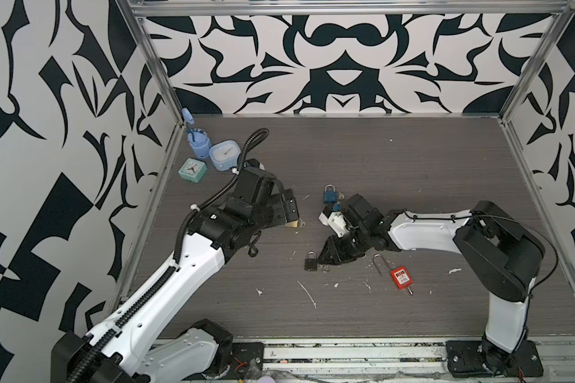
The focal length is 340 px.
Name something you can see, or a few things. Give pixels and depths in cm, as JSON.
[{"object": "blue padlock", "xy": [329, 197], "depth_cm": 101.7}, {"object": "blue pen holder", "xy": [200, 141], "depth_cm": 106.1}, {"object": "green small clock", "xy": [192, 169], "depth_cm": 105.7}]
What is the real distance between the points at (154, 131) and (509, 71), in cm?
119.5
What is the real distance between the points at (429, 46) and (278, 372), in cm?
97.4
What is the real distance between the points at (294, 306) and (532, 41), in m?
1.037
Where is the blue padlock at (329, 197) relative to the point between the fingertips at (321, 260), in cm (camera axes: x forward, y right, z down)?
12.5, 2.3, -14.7
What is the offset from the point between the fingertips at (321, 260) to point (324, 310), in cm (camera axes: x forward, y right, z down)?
-6.3, 0.9, 9.9
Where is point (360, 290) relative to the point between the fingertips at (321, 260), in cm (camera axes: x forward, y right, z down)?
-3.0, 9.8, 6.6
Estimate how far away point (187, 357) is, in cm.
56.9
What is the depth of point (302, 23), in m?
1.016
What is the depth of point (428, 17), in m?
1.004
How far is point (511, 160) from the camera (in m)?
1.157
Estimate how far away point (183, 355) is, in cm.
55.8
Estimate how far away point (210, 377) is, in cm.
71.9
